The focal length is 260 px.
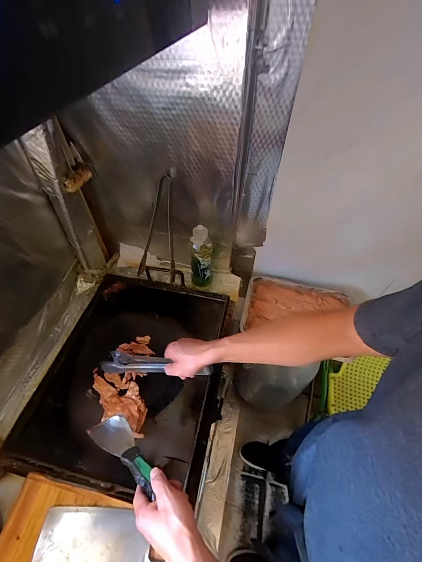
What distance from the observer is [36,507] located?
0.48 m

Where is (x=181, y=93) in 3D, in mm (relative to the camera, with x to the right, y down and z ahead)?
(-62, -387, 523)

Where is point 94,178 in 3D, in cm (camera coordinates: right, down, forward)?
(-33.8, -29.7, 72.2)

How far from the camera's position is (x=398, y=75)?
50.1cm

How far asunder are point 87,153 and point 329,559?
0.90m

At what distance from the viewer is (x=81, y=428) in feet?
1.90

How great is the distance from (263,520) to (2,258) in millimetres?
1367

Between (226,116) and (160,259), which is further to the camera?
(160,259)

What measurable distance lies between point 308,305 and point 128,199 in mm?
683

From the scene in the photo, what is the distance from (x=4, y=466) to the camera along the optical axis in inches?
21.07

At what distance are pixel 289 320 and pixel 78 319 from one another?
0.63 metres

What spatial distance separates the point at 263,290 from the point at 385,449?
26.69 inches

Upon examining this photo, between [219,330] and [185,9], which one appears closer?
[185,9]

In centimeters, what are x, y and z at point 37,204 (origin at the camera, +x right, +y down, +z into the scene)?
(-44.5, -19.6, 63.6)

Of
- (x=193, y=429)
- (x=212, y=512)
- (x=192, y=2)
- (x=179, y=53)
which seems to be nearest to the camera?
(x=192, y=2)

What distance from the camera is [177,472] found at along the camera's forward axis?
1.771 ft

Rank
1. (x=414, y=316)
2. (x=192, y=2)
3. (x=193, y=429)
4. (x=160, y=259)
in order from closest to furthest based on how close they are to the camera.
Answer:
(x=414, y=316), (x=192, y=2), (x=193, y=429), (x=160, y=259)

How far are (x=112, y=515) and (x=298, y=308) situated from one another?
0.72 m

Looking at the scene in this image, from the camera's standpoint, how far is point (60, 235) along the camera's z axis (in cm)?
73.2

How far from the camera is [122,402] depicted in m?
0.60

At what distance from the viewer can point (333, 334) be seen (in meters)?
0.42

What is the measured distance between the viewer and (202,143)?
58.5 cm
